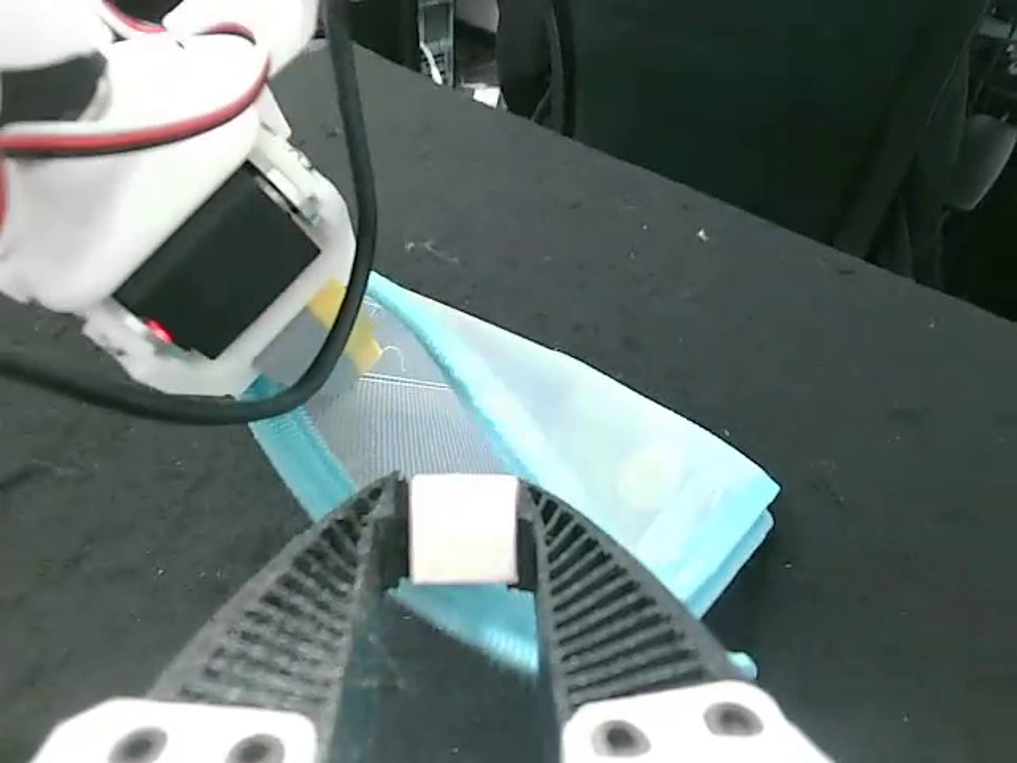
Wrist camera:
I'd like to know the width of the white eraser. Use a full sentence. To fit around the white eraser, the fingers should spread 0.019 meters.
